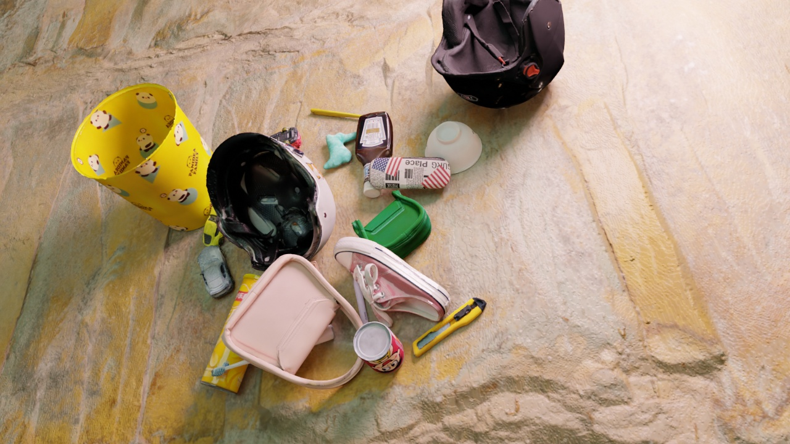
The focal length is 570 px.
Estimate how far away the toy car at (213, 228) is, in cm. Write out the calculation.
Opposite edges: (211, 206), (208, 246)
Real size ≈ 8.6 cm
Size in pixels = √((211 - 208)² + (246 - 206)²) = 40 px
Distance from the camera = focal length × real size / size in pixels = 570 × 8.6 / 40 = 122.5 cm
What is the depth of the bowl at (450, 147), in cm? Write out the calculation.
Opposite edges: (432, 131), (477, 161)
Real size ≈ 10.8 cm
Size in pixels = √((477 - 432)² + (161 - 131)²) = 54 px
Distance from the camera = focal length × real size / size in pixels = 570 × 10.8 / 54 = 114.0 cm
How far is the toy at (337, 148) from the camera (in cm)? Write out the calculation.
Opposite edges: (337, 132), (337, 167)
Real size ≈ 7.4 cm
Size in pixels = 167 - 132 = 35 px
Distance from the camera = focal length × real size / size in pixels = 570 × 7.4 / 35 = 120.5 cm
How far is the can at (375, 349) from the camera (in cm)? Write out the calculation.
Opposite edges: (359, 328), (398, 367)
Real size ≈ 9.3 cm
Size in pixels = √((398 - 359)² + (367 - 328)²) = 55 px
Distance from the camera = focal length × real size / size in pixels = 570 × 9.3 / 55 = 96.4 cm
